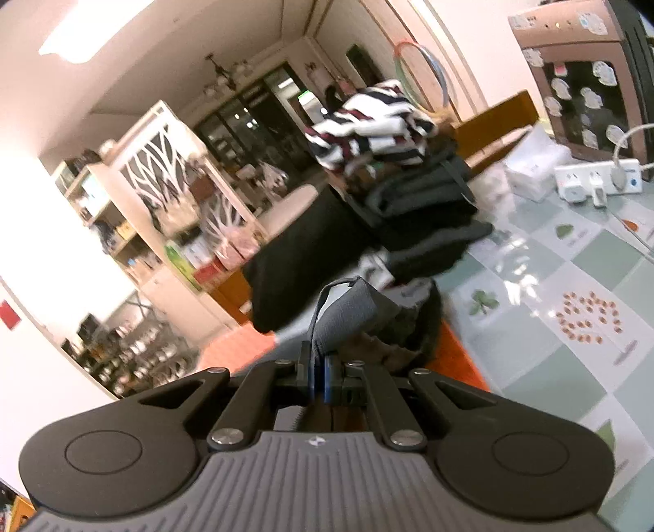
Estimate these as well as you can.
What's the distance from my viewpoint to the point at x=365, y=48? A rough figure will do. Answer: I'd say 300 cm.
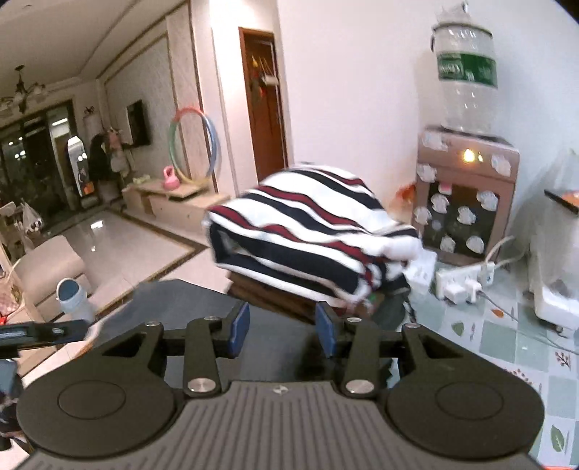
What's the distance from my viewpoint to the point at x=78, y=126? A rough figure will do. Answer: I'd say 353 cm.
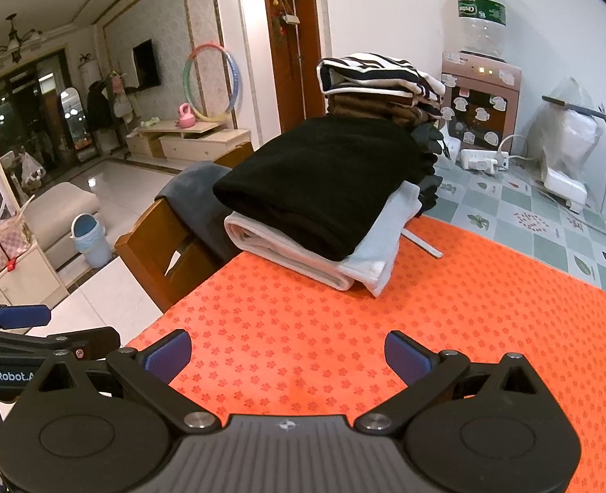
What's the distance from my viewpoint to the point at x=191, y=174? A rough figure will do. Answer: I'd say 54 cm.
